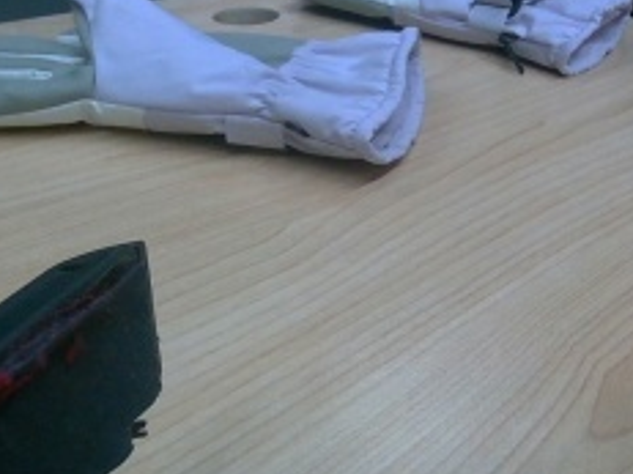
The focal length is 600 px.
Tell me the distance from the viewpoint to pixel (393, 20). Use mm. Maybe 421 mm.
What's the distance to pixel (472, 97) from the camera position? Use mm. Somewhere near 328 mm.
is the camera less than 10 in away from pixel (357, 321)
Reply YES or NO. YES
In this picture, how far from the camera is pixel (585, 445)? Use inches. It's 5.7 in away.
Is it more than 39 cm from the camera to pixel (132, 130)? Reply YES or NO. NO
